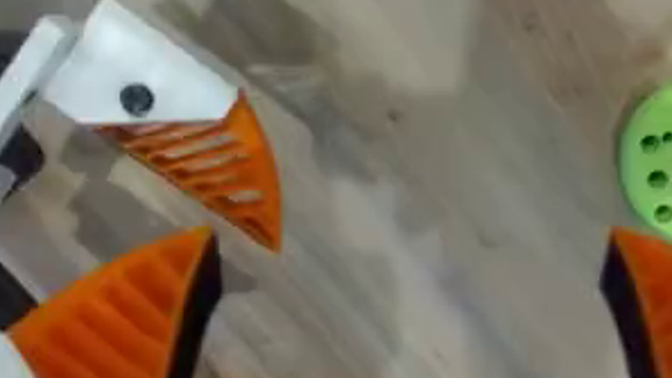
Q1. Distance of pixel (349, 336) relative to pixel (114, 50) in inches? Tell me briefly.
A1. Around 10.3 inches.

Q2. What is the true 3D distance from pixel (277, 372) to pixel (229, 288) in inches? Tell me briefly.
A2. Just about 2.4 inches.

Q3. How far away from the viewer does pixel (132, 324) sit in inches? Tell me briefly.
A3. Maybe 5.8 inches.

